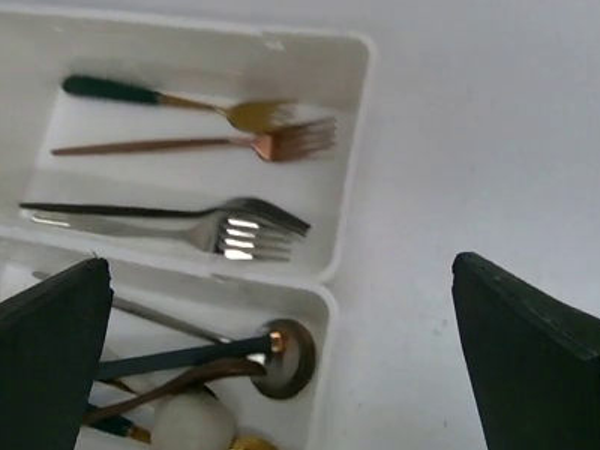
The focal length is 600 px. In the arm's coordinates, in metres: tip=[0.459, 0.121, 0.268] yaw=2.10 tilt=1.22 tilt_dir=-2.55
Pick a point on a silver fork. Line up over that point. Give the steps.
Silver fork: at (236, 236)
Going straight down, the gripper lands at: (359, 348)
Gap right in the image ≈ -0.078 m
Gap up in the image ≈ 0.073 m
Image right, in the arm's axes = (cos(yaw), sin(yaw)) = (cos(2.10), sin(2.10)) = (-0.505, 0.863)
Image up, in the arm's axes = (-sin(yaw), cos(yaw)) = (-0.863, -0.505)
Move = gap right × image right + gap up × image up = -0.078 × (-0.505, 0.863) + 0.073 × (-0.863, -0.505) = (-0.024, -0.104) m
Goal = tip + move = (0.459, 0.121) + (-0.024, -0.104) = (0.435, 0.017) m
Distance to move = √((-0.024)² + (-0.104)²) = 0.107 m
Lined up before moving (within 0.02 m)? 0.107 ≥ 0.02, so no
